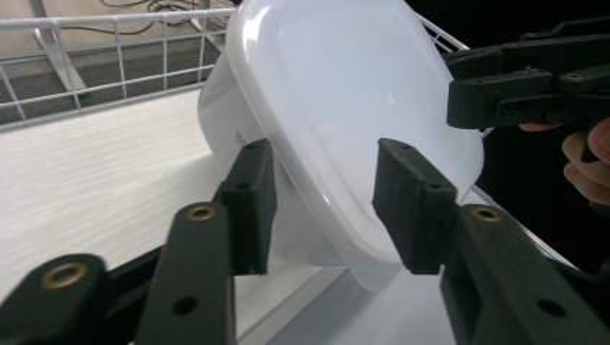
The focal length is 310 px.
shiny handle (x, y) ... not found
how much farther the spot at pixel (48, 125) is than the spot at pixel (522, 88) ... 3.6 centimetres
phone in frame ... no
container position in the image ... (346, 122)
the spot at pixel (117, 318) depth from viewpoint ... 6.2 centimetres
